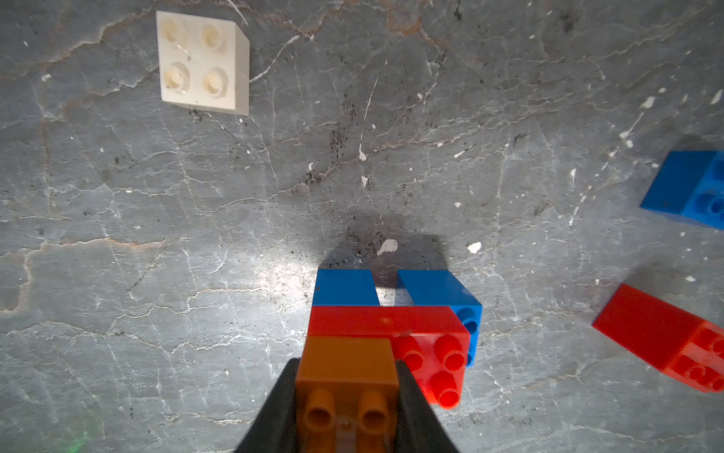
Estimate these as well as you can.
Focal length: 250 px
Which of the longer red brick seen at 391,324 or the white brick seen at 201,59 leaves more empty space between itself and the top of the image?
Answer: the longer red brick
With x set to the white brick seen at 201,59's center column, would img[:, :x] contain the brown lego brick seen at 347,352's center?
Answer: no
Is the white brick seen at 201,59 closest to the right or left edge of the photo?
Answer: left
